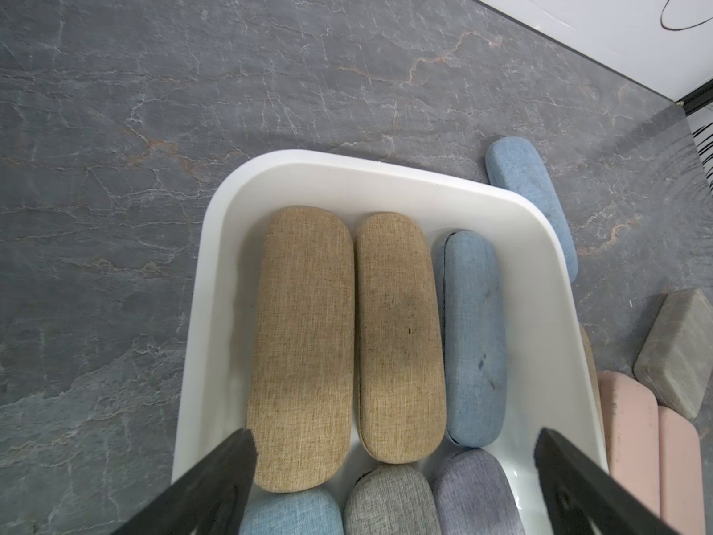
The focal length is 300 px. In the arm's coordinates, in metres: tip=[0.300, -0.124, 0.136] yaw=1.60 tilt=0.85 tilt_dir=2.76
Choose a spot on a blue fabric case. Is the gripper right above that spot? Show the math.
Blue fabric case: at (466, 261)
Spot straight below the gripper: (333, 406)
Offset right in the picture ≈ 0.104 m
Offset up in the picture ≈ 0.098 m
Picture right, in the arm's axes = (cos(yaw), sin(yaw)) = (cos(1.60), sin(1.60)) = (-0.029, 1.000)
Picture up, in the arm's axes = (-sin(yaw), cos(yaw)) = (-1.000, -0.029)
Move = offset right * picture right + offset up * picture up = 0.104 * (-0.029, 1.000) + 0.098 * (-1.000, -0.029) = (-0.101, 0.101) m
Target = tip + move = (0.300, -0.124) + (-0.101, 0.101) = (0.199, -0.023) m
Distance to move = sqrt((-0.101)^2 + 0.101^2) = 0.143 m
Lined up (within 0.02 m)? 0.143 >= 0.02, so no
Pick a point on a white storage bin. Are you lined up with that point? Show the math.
White storage bin: at (353, 186)
Spot straight below the gripper: (333, 406)
Offset right in the picture ≈ 0.002 m
Offset up in the picture ≈ 0.127 m
Picture right, in the arm's axes = (cos(yaw), sin(yaw)) = (cos(1.60), sin(1.60)) = (-0.029, 1.000)
Picture up, in the arm's axes = (-sin(yaw), cos(yaw)) = (-1.000, -0.029)
Move = offset right * picture right + offset up * picture up = 0.002 * (-0.029, 1.000) + 0.127 * (-1.000, -0.029) = (-0.127, -0.002) m
Target = tip + move = (0.300, -0.124) + (-0.127, -0.002) = (0.173, -0.126) m
Distance to move = sqrt((-0.127)^2 + (-0.002)^2) = 0.127 m
Lined up (within 0.02 m)? 0.127 >= 0.02, so no
